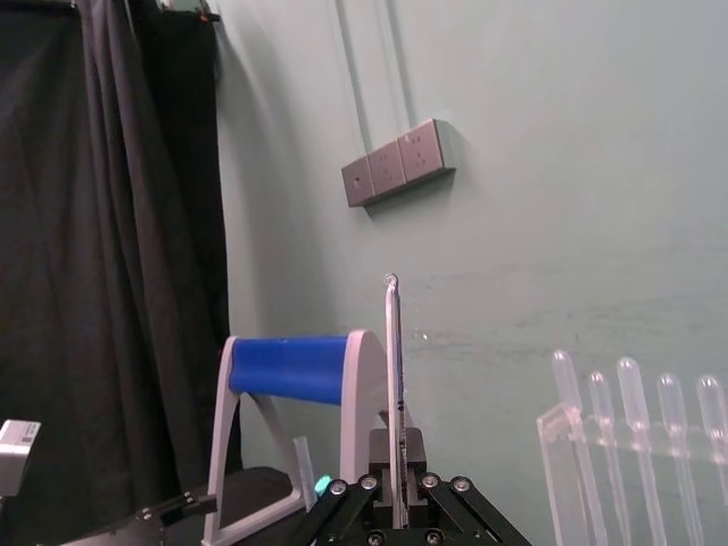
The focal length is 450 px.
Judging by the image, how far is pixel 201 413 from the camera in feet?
3.169

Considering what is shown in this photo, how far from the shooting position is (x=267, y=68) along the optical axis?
118.9 centimetres

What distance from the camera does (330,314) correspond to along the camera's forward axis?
43.94 inches

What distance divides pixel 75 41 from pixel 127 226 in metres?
0.580

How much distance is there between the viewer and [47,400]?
1.080 m

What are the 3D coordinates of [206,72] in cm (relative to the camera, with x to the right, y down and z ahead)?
(-48.8, -62.8, 134.2)

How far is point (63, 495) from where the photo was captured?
1.078 metres

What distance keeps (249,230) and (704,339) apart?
3.809ft

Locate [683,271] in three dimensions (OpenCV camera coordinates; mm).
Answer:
(388, -11, 547)

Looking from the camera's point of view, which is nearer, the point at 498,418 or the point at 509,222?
the point at 509,222

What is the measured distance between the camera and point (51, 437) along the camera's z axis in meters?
1.078

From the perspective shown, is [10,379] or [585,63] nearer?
[585,63]

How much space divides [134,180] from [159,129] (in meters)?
0.144

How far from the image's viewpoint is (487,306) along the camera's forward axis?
2.524ft

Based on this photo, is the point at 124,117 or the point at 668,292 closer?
the point at 668,292

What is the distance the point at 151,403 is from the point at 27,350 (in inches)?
13.39

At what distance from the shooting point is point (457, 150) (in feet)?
2.546

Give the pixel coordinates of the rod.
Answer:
(393, 387)
